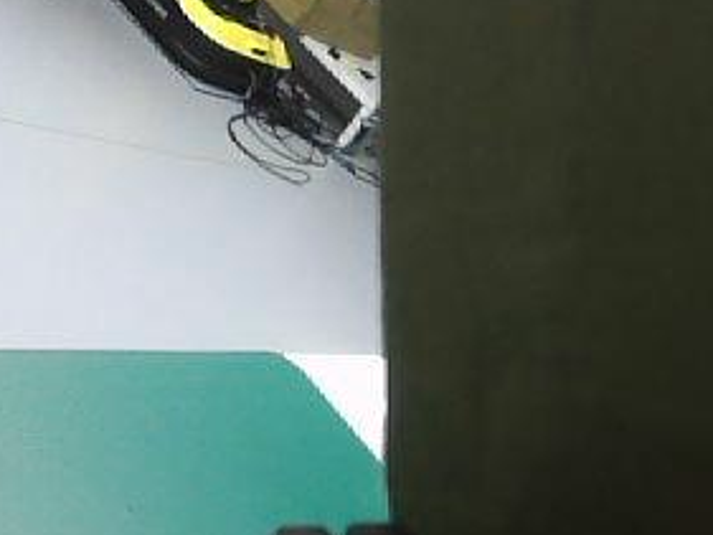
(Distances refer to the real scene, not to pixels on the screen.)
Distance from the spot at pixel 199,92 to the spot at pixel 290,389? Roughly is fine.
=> 296 centimeters.
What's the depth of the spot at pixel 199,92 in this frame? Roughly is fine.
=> 382 centimeters.
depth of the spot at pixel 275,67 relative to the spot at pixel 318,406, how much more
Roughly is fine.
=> 303 centimeters.
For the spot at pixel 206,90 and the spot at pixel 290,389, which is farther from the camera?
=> The spot at pixel 206,90.
